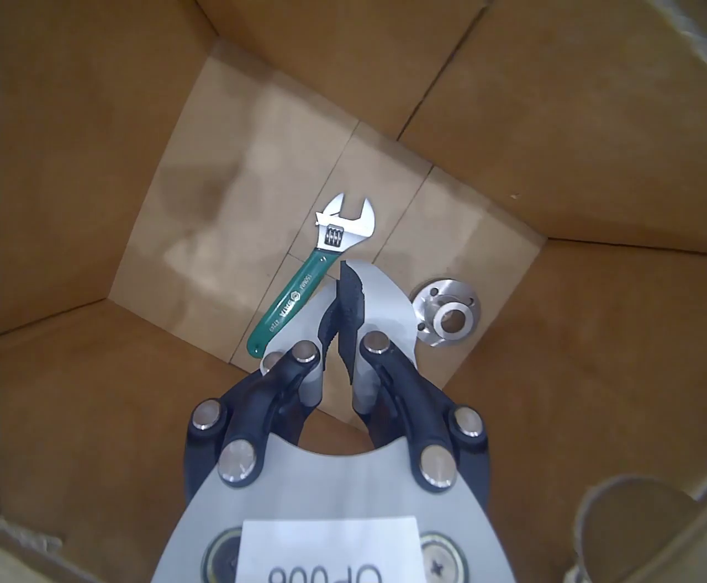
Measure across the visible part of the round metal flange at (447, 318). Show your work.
Real size ≈ 4.9 cm
Endpoints: (441, 279), (452, 343)
Size in pixels = √((452 − 441)² + (343 − 279)²) = 65 px
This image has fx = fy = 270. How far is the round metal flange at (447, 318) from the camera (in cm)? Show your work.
Distance from the camera = focal length × real size ÷ size in pixels = 270 × 4.9 ÷ 65 = 20.4 cm
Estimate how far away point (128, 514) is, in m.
0.110
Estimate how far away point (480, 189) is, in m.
0.181
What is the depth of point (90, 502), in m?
0.106
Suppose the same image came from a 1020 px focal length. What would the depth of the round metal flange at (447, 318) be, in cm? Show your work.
Distance from the camera = focal length × real size ÷ size in pixels = 1020 × 4.9 ÷ 65 = 76.9 cm
